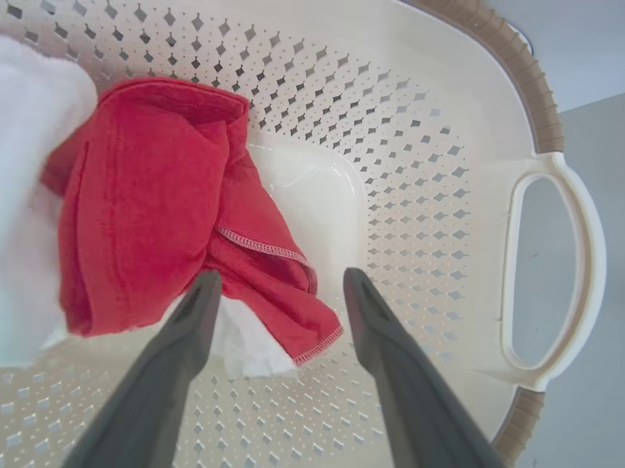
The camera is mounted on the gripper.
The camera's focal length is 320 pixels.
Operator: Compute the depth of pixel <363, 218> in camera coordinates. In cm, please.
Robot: About 24.0 centimetres from the camera.
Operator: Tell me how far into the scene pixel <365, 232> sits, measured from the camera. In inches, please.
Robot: It's 9.4 inches away.
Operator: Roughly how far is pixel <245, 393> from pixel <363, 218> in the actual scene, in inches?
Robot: Roughly 5.9 inches.
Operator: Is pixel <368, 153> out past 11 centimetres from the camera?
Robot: Yes
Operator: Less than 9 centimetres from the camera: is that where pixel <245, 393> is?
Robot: No
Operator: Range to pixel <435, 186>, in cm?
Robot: 19.1 centimetres, roughly.
